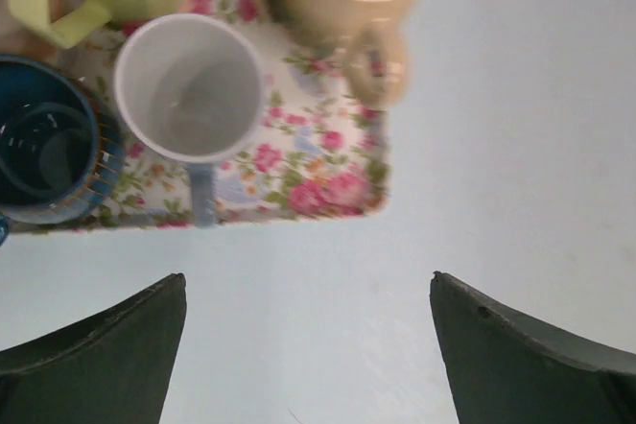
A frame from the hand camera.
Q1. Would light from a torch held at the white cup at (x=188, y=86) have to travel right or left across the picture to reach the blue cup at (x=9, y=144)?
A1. left

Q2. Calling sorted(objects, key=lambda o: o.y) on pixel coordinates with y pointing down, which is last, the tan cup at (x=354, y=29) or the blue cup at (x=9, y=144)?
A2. the blue cup

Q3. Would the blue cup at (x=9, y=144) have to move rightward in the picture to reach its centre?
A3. yes

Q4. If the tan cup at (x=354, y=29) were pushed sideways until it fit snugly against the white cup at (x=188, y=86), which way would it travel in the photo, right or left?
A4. left

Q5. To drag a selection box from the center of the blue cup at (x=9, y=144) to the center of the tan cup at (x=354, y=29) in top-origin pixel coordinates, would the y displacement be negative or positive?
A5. negative

